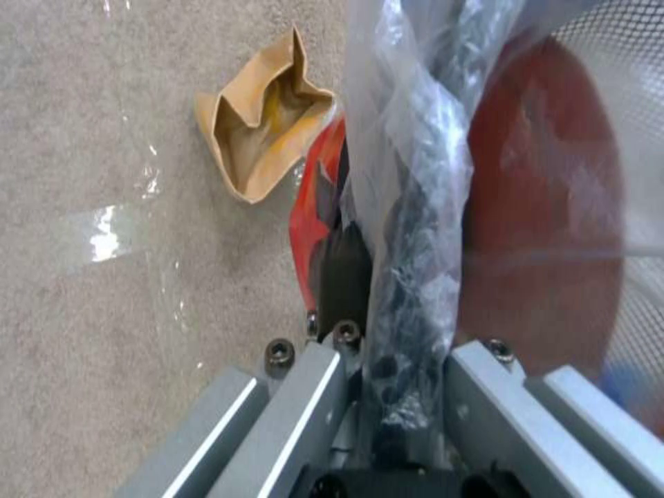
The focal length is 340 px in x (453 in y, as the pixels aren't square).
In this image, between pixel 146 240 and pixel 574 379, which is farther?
pixel 146 240

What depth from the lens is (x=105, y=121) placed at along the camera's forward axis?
36.6cm

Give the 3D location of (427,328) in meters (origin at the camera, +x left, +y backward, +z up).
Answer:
(-0.025, -0.087, -0.016)

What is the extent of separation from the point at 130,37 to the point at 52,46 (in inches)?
2.92

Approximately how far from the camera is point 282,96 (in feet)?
1.318

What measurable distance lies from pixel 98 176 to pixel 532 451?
42.4cm

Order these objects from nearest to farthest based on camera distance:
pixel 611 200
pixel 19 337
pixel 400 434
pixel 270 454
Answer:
pixel 270 454
pixel 400 434
pixel 611 200
pixel 19 337

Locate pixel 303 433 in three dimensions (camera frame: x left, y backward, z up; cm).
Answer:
(0.6, -7.2, -3.0)

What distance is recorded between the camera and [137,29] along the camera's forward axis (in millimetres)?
381

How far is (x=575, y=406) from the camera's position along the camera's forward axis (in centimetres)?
7.2

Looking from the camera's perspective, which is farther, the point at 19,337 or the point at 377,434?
the point at 19,337

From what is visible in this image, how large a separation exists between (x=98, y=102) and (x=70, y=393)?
23.3 cm

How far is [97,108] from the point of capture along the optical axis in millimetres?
364

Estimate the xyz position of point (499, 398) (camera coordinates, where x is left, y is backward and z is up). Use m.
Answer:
(-0.037, -0.073, -0.025)

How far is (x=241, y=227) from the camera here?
1.335 feet

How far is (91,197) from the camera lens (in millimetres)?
358

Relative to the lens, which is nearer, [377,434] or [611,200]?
[377,434]

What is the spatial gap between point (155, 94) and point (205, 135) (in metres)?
0.080

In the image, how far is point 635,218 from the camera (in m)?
0.171

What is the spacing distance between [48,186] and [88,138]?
5.3 centimetres

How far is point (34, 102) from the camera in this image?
13.62 inches

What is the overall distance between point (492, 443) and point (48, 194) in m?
0.432

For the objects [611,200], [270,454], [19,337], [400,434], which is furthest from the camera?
[19,337]
